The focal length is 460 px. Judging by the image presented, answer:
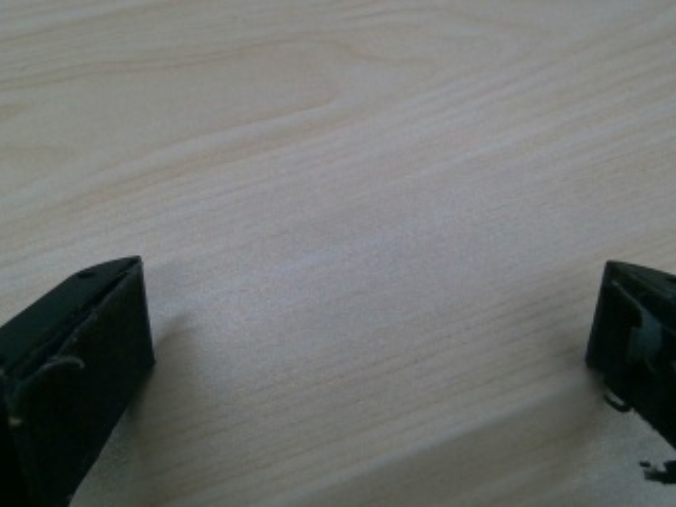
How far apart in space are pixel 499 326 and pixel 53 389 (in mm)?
90

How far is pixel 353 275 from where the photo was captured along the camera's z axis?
113 mm

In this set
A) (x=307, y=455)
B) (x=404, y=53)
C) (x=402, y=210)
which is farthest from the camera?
(x=404, y=53)

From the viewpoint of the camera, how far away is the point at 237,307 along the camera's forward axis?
10.9 centimetres

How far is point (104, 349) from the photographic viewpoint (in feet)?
0.243

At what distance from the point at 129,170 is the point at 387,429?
9.5 centimetres

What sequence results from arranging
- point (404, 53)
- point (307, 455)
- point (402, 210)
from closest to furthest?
point (307, 455) → point (402, 210) → point (404, 53)

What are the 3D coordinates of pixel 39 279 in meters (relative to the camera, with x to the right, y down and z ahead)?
(-0.074, 0.007, 0.112)

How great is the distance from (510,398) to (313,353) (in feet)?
0.146

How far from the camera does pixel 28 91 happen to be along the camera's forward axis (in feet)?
0.448

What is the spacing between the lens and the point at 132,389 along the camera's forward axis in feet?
0.283

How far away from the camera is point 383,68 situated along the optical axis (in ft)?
0.451

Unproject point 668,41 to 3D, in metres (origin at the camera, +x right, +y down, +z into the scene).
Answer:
(0.102, -0.065, 0.142)

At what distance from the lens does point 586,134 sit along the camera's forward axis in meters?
0.127

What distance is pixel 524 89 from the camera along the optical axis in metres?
0.133

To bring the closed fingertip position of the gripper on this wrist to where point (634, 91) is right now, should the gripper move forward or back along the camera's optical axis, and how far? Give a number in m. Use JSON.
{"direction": "forward", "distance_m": 0.020}

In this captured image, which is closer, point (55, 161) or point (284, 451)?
point (284, 451)

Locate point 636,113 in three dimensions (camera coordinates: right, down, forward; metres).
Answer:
(0.084, -0.040, 0.130)

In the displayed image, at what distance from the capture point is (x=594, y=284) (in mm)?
113

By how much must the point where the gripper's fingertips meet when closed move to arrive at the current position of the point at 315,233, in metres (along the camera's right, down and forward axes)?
(-0.013, -0.013, 0.003)

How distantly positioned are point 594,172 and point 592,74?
0.033m

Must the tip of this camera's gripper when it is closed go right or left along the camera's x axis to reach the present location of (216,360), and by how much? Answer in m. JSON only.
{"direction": "left", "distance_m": 0.035}

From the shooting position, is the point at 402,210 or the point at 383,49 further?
the point at 383,49

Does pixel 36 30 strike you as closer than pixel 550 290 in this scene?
No

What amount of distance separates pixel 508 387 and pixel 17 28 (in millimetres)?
183

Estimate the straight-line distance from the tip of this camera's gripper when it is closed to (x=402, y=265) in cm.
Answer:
1.0

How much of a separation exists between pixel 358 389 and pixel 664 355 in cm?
5.7
